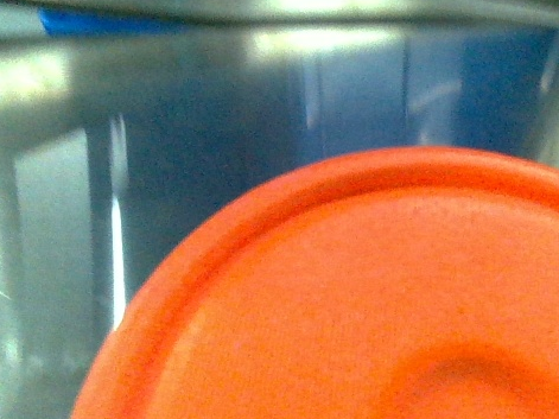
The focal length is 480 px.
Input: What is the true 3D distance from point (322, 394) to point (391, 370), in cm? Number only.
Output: 1.0
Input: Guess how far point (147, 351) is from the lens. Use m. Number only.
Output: 0.066
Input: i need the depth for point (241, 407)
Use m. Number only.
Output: 0.063
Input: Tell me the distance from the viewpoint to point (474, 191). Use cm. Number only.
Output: 7.4
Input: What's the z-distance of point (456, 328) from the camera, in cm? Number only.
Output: 6.6
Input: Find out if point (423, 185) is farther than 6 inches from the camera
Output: No.
